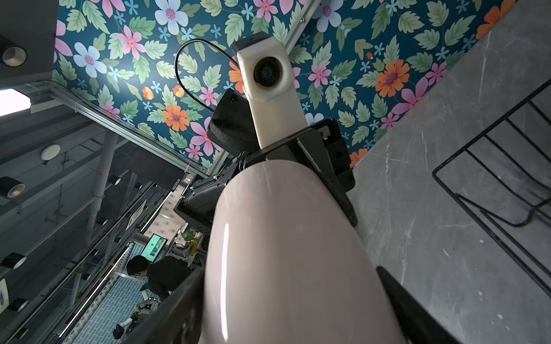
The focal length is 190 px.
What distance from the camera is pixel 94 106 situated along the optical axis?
69.6cm

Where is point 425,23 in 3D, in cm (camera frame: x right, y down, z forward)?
(40.9, -38.0, 48.8)

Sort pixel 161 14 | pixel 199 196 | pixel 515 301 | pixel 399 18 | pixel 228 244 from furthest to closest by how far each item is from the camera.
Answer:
pixel 161 14 > pixel 399 18 > pixel 199 196 > pixel 515 301 > pixel 228 244

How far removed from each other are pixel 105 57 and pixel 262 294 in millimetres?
832

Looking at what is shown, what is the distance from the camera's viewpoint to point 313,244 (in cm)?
7.3

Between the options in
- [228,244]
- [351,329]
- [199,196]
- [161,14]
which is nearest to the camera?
[351,329]

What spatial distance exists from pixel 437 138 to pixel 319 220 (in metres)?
0.500

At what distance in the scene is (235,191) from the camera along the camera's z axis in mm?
105

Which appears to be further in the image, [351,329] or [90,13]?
[90,13]

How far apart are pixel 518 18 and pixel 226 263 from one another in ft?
2.351

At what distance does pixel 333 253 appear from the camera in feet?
0.234

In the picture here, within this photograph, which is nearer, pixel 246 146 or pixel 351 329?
pixel 351 329

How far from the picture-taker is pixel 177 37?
1.865ft

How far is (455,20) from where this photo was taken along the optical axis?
47.6 centimetres

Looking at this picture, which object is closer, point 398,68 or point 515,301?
point 515,301

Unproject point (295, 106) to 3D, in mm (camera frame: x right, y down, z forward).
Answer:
(18, -53, 165)

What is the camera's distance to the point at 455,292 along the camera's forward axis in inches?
11.06

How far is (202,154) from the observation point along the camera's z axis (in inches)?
30.08

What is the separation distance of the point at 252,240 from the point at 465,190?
0.432 meters

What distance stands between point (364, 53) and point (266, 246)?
64.1 centimetres

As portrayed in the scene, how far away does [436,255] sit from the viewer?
0.324 metres

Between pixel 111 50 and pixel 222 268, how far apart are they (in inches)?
31.40

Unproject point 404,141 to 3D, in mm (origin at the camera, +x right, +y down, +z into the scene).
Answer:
(353, -78, 504)
